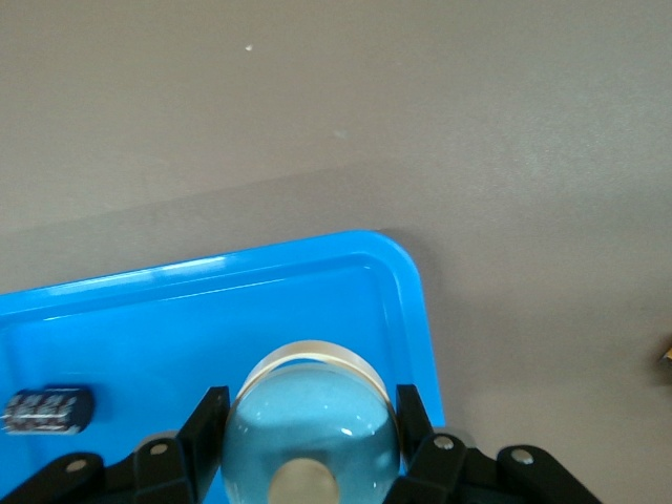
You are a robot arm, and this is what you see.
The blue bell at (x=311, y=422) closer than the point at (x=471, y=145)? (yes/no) yes
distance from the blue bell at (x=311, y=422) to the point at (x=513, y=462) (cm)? about 5.4 centimeters
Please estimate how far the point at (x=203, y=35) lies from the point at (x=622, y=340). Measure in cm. about 33.5 centimeters
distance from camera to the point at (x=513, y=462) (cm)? about 10.1 centimeters
